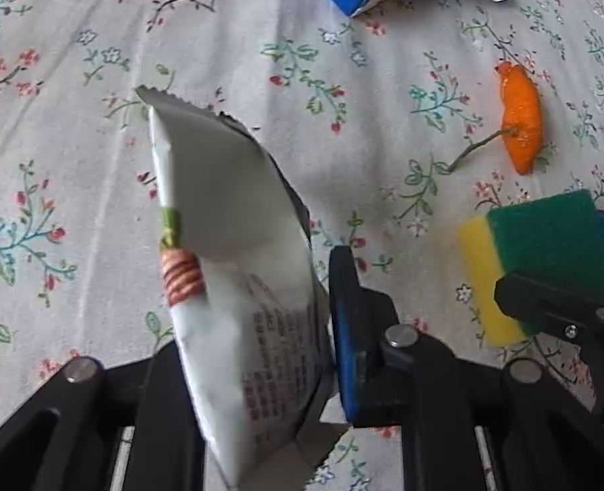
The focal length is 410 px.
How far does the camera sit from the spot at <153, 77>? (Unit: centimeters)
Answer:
16.3 centimeters
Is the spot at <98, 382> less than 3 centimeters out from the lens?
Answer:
no
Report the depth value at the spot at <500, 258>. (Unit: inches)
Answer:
6.3 inches
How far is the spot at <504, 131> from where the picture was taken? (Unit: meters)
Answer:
0.198 meters
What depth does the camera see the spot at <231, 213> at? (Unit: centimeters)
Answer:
8.5 centimeters
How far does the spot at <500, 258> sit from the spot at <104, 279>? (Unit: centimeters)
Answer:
15.9 centimeters
